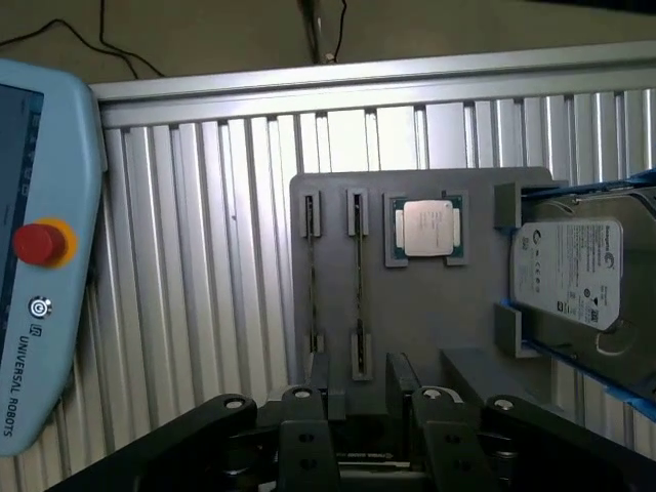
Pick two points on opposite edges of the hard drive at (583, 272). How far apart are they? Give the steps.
Physical size ≈ 10.0 cm
Opposite edges: (583, 194), (583, 368)
Apparent size = 368 - 194 = 174 px
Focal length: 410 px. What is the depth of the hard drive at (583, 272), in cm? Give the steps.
Depth = focal length · physical size / apparent size = 410 · 10.0 / 174 = 23.6 cm
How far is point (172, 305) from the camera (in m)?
0.334
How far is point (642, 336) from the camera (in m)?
0.188
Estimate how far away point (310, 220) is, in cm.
30.2
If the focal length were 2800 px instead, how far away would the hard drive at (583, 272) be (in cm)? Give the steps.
Depth = focal length · physical size / apparent size = 2800 · 10.0 / 174 = 160.9 cm
